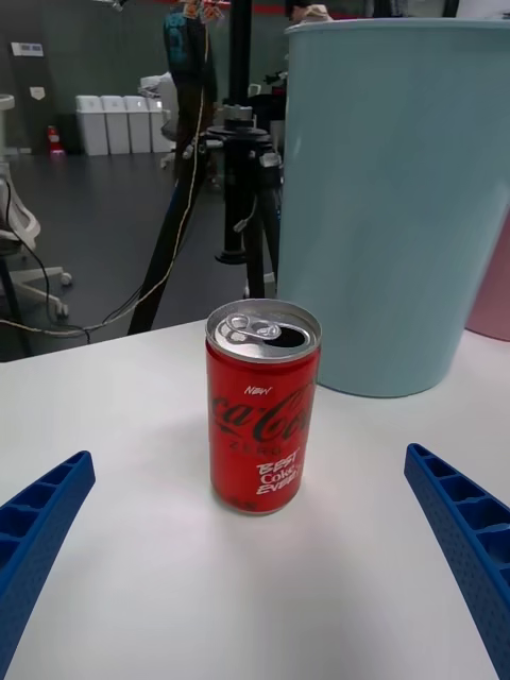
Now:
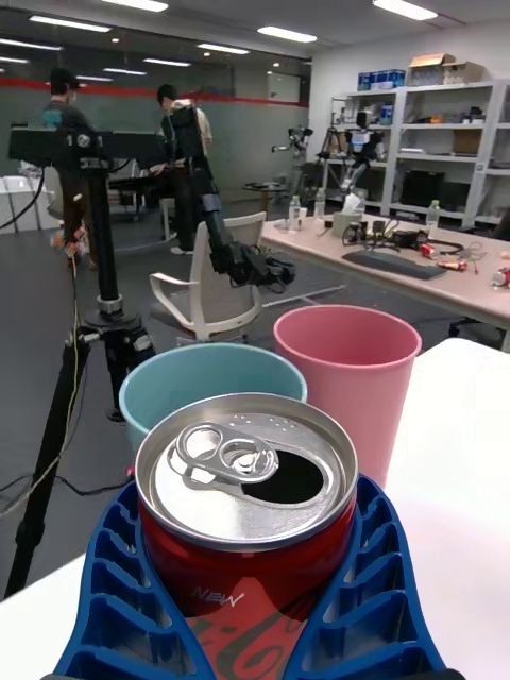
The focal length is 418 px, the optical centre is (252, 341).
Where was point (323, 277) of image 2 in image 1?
hidden
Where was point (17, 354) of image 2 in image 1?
[122, 255]
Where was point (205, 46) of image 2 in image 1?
out of view
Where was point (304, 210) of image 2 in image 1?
hidden
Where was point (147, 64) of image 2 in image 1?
out of view
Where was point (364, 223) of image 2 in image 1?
out of view
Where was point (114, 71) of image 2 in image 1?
out of view
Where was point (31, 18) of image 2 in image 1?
out of view
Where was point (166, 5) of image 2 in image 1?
out of view
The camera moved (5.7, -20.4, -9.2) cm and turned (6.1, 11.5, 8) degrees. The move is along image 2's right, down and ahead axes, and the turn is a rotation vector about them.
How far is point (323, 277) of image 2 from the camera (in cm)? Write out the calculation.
Match in image 1: hidden, so can't triangulate
Estimated depth ≈ 407.0 cm
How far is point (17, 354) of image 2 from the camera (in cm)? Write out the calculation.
Match in image 1: (122, 255)
Lens distortion: small
Without the rotation = (122, 255) rotated by (-6.1, -11.5, -8) degrees = (17, 321)
Shift in y = 321 - 354 = -33 px
Pixels from centre = 321 - 341 = -20 px
Depth = (focal length × move down - pixels from centre × move ahead) / shift = (418 × (-20.4) - (-20) × (-9.2)) / (-33) = (-8527.2 - 184) / (-33) = -8711.2 / (-33) = 264.0 cm
